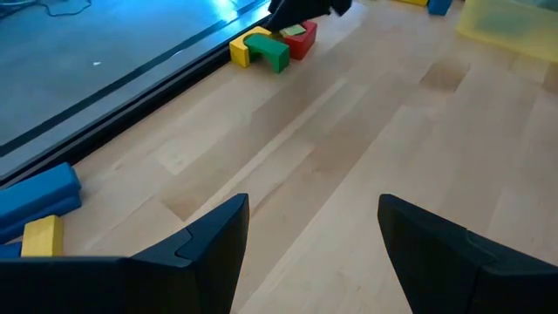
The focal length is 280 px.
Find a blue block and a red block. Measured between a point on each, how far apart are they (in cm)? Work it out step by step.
Blue block: at (37, 192), depth ~ 25.4 cm
Red block: at (299, 42), depth ~ 40.6 cm
Gap in the image plane ~ 31.8 cm
Depth gap = 40.6 - 25.4 = 15.2 cm
Distance = sqrt(gap in the image plane**2 + depth gap**2) = sqrt(31.8**2 + 15.2**2) = 35.2 cm
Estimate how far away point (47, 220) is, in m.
0.254
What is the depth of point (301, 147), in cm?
32.8
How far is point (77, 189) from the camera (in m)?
0.271
